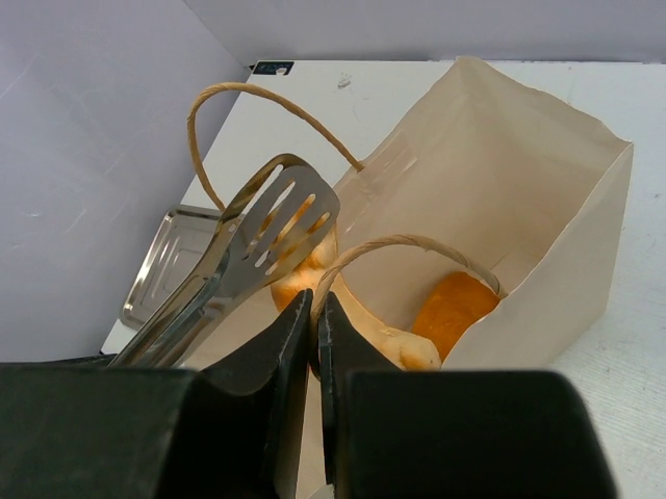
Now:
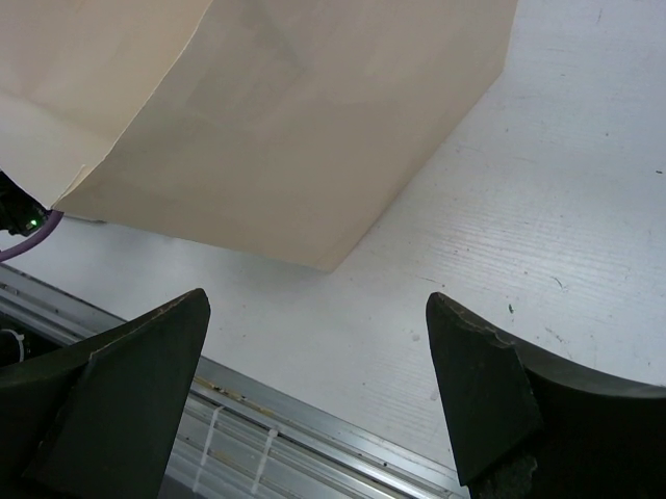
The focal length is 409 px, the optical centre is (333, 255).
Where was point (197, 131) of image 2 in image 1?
moved
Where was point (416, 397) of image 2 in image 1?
out of view
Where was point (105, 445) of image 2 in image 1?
on the gripper
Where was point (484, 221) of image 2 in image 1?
hidden
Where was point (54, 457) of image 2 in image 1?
on the gripper
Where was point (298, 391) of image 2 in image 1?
out of view
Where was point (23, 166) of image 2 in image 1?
moved
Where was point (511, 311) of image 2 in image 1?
out of view
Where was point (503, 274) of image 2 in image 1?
out of view
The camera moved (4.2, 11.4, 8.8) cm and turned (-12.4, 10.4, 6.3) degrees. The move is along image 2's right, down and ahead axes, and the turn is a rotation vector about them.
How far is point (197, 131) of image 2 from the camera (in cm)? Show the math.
Match in image 1: it moved, so can't triangulate
Estimated depth ≈ 14.9 cm
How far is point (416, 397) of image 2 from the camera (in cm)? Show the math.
Match in image 1: out of view, so can't triangulate
Estimated depth ≈ 38.1 cm
